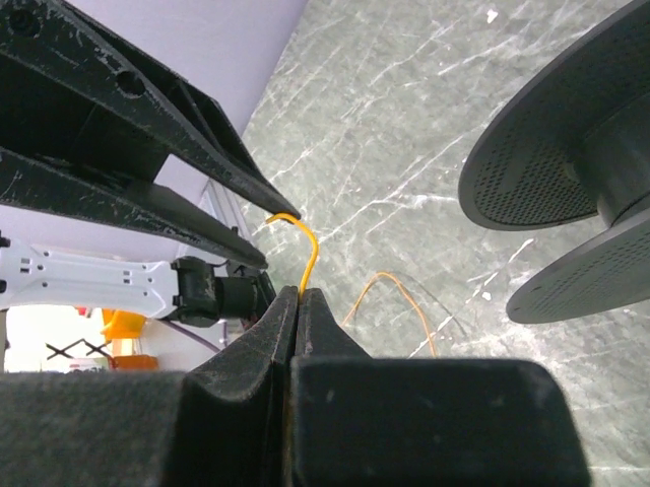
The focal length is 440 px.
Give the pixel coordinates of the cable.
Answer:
(314,253)

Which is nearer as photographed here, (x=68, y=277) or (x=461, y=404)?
(x=461, y=404)

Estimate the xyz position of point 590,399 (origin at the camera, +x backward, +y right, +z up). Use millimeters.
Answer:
(-315, 190, -112)

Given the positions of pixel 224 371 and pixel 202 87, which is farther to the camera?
pixel 202 87

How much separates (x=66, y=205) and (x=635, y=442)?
0.360 m

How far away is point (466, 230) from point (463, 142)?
8.5 centimetres

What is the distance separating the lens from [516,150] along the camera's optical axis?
0.194 metres

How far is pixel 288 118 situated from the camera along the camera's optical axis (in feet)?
2.186

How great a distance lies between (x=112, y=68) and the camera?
0.144 meters

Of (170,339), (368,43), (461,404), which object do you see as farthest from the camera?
(170,339)

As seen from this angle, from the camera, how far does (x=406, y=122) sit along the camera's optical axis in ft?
1.571

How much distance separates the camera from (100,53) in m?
0.140

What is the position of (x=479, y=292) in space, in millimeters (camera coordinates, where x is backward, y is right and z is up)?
(-392, 137, -44)

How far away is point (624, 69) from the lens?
162 millimetres

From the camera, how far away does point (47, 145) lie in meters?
0.158

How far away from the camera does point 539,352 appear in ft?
1.136

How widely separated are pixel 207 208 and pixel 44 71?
0.718 m

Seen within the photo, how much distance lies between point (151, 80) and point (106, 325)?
104.9cm
